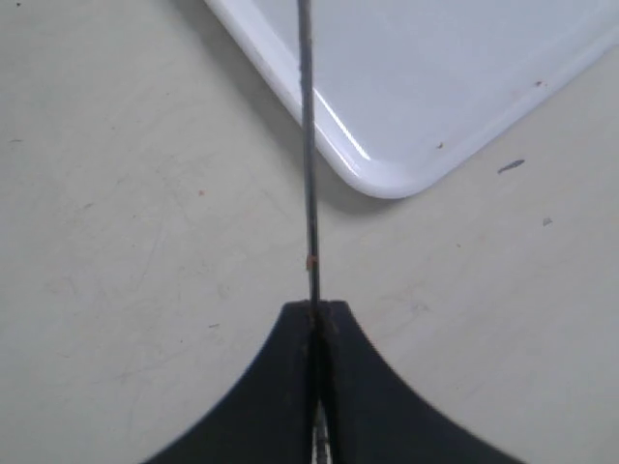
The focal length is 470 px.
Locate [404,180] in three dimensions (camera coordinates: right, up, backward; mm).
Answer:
(46, 14, -229)

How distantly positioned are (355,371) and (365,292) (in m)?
0.15

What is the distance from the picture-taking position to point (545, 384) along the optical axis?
0.23 meters

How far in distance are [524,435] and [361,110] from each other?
17.7cm

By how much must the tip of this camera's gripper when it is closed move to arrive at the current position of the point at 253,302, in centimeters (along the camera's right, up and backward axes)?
(-2.8, -1.3, -11.3)

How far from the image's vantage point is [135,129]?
0.758 feet

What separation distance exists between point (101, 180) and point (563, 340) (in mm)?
238

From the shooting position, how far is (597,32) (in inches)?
9.12

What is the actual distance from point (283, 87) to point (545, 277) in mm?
157

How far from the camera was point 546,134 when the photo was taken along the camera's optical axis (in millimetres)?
234

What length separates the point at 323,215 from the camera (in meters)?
0.23

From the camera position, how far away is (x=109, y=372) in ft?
0.76

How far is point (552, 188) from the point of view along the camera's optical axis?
0.770ft

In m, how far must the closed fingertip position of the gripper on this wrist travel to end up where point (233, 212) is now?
0.12

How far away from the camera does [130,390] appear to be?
23.2 centimetres

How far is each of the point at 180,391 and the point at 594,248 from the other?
0.700 feet

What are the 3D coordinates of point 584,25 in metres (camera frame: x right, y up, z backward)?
(0.133, 0.089, -0.232)

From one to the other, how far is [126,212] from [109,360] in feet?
0.24

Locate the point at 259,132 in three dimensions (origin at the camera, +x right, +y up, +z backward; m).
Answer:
(-0.024, 0.038, -0.232)

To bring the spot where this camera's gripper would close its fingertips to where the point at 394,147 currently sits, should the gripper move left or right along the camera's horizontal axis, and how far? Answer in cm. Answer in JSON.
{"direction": "right", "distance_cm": 4.0}

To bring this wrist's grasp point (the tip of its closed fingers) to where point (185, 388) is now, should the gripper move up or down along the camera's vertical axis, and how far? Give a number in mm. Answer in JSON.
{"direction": "down", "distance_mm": 54}

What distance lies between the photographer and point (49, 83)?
0.23 metres
